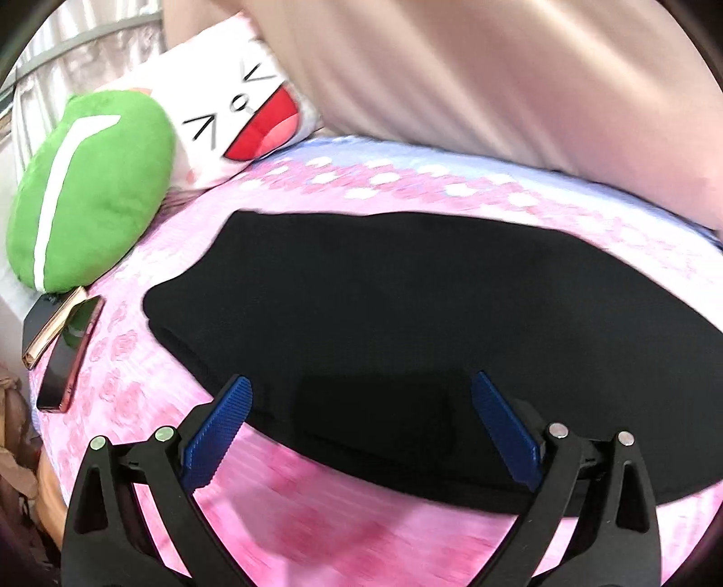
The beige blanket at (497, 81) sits twenty-seven centimetres from the camera.
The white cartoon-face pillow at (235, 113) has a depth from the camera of thirty-seven centimetres.
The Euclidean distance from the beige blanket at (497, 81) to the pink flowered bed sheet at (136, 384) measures fifty-three centimetres.
